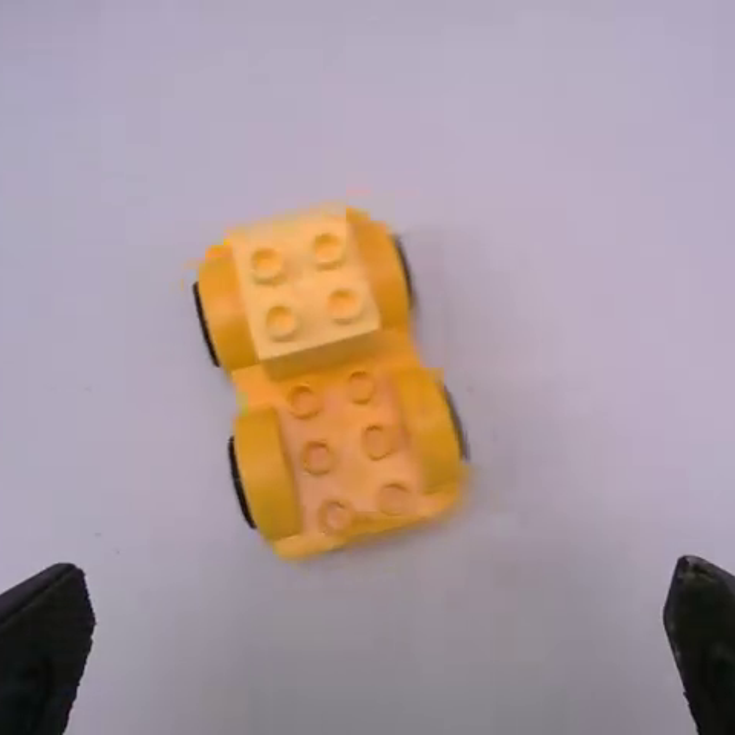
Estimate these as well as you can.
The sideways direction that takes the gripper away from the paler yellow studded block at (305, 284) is right.
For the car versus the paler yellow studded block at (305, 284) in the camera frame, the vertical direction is down.
